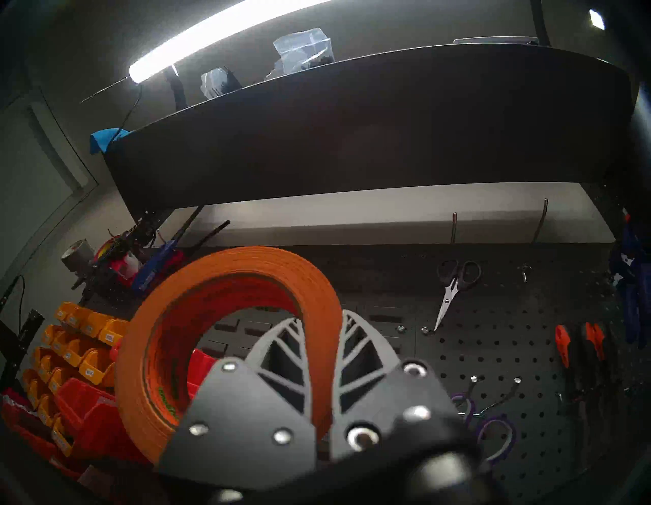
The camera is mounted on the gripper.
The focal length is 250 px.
Report the depth value at the spot at 114,266.
51.2 cm.
Less than 20 cm between the lens and the spot at 129,407? Write 1 for yes and 0 for no.
1
Of the spot at 129,173 and the spot at 228,126, is the latter farther from the camera? Write 1 for yes and 0 for no.
0
The spot at 225,144 is how far from the camera?
61.3 cm.
is the spot at 277,110 further away than 100 cm from cam
Write 1 for yes and 0 for no.
0
Depth to the spot at 429,270, please.
43.2 cm.
How long would a straight line from the spot at 129,407 to the spot at 129,173 be?
94.3 cm.
